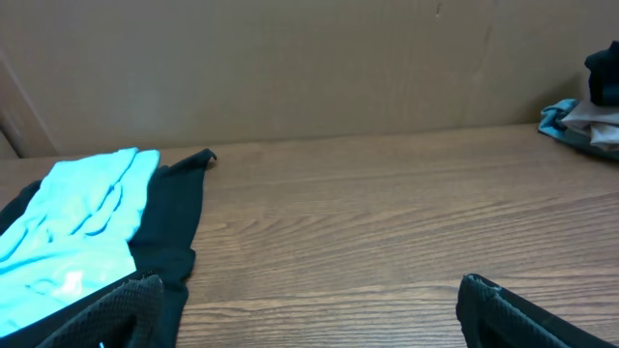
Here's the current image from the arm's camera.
the black cloth at (x=162, y=252) offset left or right = left: 16.1 cm
range to the light blue cloth garment at (x=65, y=255) from gripper tips = 33.0 cm
